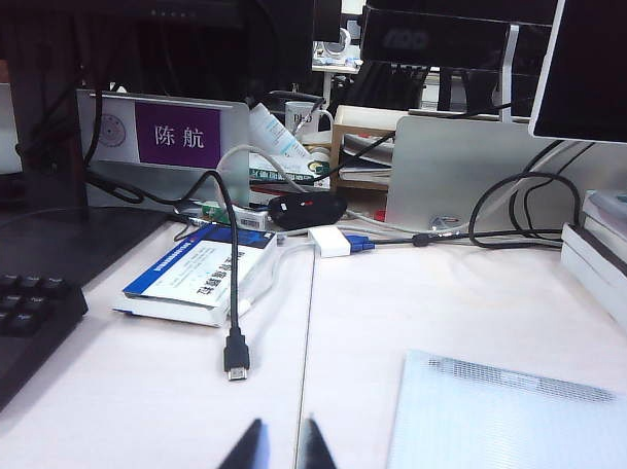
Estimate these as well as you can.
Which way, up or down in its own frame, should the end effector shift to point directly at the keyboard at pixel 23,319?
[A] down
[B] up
A
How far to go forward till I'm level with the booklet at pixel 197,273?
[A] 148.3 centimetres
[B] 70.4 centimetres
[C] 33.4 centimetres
C
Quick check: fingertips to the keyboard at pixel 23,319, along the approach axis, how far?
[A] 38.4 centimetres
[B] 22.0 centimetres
B
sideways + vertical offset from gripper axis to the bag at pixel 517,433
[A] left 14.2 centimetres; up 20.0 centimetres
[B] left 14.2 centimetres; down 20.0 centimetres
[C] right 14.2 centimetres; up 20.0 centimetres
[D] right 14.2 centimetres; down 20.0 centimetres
D
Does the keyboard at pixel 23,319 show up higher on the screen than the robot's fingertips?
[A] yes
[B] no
A
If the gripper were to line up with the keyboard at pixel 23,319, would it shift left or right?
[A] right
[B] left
B
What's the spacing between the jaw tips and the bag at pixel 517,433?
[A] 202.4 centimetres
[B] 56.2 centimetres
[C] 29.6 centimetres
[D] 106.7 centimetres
C
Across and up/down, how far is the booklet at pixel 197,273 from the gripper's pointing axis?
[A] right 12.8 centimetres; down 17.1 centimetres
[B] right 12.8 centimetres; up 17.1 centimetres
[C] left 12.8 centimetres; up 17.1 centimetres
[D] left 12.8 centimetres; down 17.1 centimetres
D
